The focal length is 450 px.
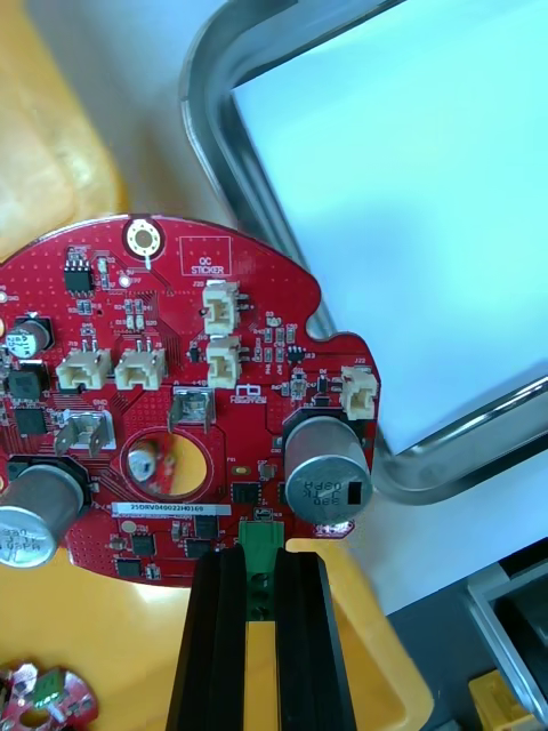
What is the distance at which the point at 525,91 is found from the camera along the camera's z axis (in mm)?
215

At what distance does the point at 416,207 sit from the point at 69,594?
299 mm

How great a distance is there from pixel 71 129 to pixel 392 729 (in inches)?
12.95

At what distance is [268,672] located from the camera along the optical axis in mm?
301

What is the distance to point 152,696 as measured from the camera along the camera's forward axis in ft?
1.005

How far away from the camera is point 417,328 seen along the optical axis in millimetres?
246

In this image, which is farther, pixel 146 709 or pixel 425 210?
pixel 146 709

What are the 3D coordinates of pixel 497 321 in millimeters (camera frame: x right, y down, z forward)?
(131, -18, 251)

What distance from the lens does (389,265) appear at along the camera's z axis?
0.234m

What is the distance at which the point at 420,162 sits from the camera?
220mm

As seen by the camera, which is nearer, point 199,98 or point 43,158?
point 199,98

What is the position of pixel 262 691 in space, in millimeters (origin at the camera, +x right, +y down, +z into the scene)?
(-1, 226, 297)

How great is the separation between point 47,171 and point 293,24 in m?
0.124

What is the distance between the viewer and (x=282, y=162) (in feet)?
0.696

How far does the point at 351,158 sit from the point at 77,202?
0.432 ft

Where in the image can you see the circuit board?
(159, 330)

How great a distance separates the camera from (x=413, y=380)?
256 mm
